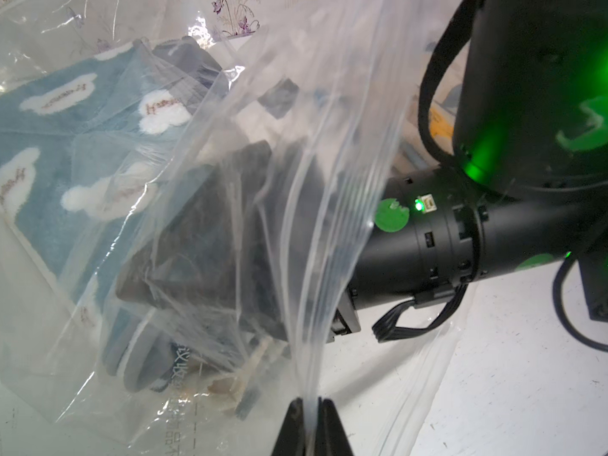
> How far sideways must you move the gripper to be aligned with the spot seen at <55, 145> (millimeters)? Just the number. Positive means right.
-198
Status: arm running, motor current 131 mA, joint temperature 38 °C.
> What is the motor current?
The motor current is 131 mA.
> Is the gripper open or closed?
Closed or nearly closed
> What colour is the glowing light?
Green
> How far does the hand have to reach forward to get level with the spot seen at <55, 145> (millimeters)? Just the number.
168
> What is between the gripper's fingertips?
The edge of clear plastic
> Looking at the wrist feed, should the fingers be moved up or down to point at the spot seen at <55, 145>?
up
